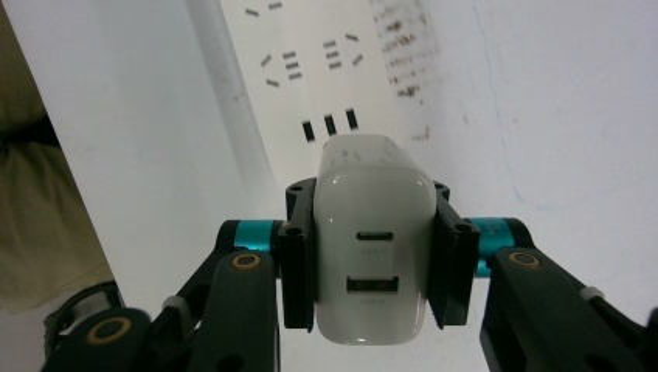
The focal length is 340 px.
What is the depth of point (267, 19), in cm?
19.8
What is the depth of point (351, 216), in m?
0.082
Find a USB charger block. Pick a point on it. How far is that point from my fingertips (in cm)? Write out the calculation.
Where the fingertips would meet: at (355, 205), depth ≈ 11.2 cm
USB charger block: at (373, 248), depth ≈ 8.5 cm
Forward = object depth - fingertip depth = 8.5 - 11.2 = -2.7 cm
Right of the fingertips ≈ 0.2 cm
Down from the fingertips ≈ 0.9 cm
Straight-line distance = √(forward² + right² + down²) = √((-2.7)² + 0.2² + 0.9²) = 2.9 cm
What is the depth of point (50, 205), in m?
0.342
